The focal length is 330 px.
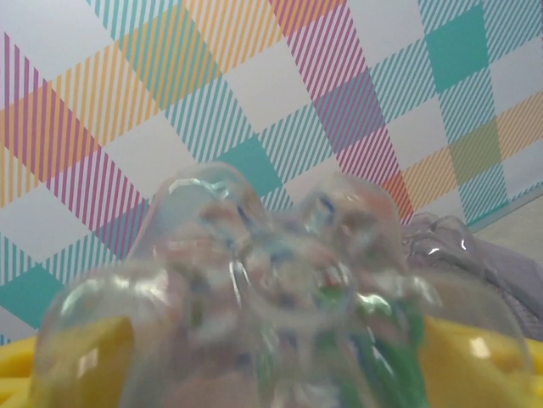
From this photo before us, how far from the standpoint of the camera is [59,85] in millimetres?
371

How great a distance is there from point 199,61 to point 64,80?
15.3cm

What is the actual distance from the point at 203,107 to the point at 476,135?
435 millimetres

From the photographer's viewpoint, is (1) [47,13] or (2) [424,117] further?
(2) [424,117]

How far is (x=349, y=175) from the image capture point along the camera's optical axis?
514 millimetres

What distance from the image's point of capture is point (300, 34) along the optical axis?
1.334 ft

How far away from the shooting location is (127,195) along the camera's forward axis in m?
0.445

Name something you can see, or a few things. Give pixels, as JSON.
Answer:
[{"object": "clear bottle", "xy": [255, 281]}]

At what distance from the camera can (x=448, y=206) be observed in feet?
1.922

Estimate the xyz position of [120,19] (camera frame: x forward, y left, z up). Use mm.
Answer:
(357, 159, 200)

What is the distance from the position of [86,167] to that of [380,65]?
1.332ft

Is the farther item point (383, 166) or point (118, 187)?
point (383, 166)

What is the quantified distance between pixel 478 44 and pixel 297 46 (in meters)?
0.268

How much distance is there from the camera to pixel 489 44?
470mm

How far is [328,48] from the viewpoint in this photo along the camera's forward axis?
0.422 m

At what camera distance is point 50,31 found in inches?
13.68

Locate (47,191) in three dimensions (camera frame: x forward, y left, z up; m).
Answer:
(0.419, 0.279, 0.017)
